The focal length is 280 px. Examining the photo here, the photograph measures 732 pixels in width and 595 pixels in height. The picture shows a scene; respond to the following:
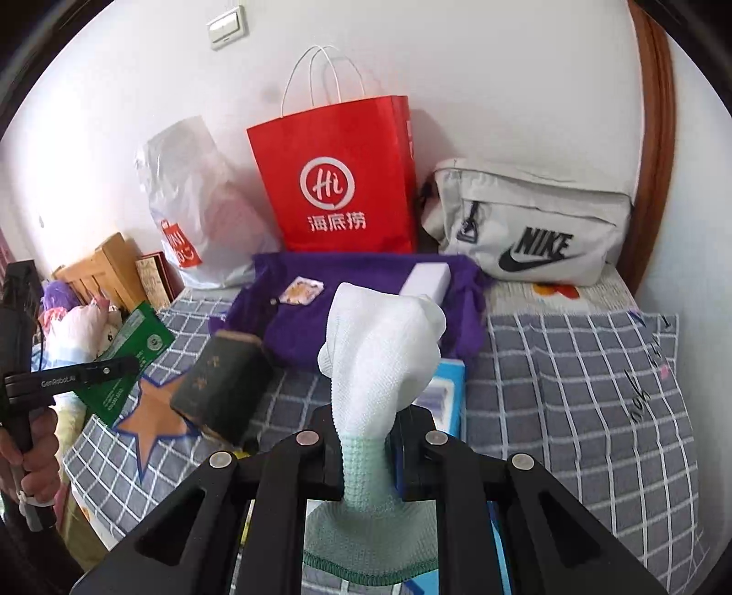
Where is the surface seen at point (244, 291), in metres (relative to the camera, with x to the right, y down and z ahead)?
(-0.199, -0.031, 0.407)

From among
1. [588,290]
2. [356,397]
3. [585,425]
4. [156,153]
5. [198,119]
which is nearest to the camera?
[356,397]

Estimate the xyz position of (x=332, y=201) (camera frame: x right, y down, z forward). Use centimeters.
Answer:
(-5.9, -16.6, 40.0)

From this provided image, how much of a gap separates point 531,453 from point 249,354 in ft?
1.018

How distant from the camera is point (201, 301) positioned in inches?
18.72

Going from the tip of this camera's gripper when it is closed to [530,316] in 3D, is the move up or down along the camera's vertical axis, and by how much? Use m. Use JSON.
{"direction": "up", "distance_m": 0.030}

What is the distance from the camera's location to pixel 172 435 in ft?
0.897

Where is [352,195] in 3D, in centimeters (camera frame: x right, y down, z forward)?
(-2.8, -16.9, 38.7)

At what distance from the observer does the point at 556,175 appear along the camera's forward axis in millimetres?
319

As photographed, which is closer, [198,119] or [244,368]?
[244,368]

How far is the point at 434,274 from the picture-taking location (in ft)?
1.235

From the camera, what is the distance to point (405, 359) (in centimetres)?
8.0

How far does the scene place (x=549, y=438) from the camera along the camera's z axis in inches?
8.39

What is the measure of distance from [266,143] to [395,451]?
0.435 meters

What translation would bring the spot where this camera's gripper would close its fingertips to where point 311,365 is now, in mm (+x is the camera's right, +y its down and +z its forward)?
(-70, 24, 182)

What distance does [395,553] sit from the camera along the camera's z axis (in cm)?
7.1

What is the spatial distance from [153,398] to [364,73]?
2.030ft

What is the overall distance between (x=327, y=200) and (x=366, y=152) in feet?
0.319

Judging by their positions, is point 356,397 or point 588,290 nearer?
point 356,397

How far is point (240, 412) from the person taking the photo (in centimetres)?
27.2

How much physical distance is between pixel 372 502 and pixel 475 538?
35 millimetres

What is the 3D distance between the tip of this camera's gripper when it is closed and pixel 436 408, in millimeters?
108

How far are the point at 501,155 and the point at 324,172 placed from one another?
0.305 metres

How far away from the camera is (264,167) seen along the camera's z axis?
380 mm

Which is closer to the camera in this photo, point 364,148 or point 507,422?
point 507,422

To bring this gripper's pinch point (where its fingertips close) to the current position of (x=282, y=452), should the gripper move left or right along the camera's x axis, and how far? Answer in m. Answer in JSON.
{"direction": "left", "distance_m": 0.026}

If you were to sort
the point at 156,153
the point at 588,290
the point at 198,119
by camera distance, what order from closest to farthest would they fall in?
1. the point at 156,153
2. the point at 198,119
3. the point at 588,290
